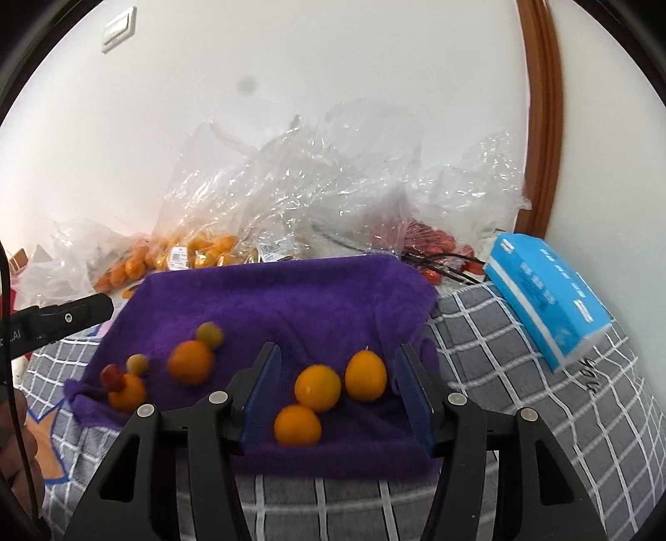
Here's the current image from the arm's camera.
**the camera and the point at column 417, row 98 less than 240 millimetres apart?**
No.

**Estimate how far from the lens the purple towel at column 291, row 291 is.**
28.7 centimetres.

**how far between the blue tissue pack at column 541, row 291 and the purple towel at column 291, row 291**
26.3 centimetres.

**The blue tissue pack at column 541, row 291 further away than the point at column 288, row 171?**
No.

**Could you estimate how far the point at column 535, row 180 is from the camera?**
36.1 centimetres.

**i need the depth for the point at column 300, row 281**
28.8 centimetres.

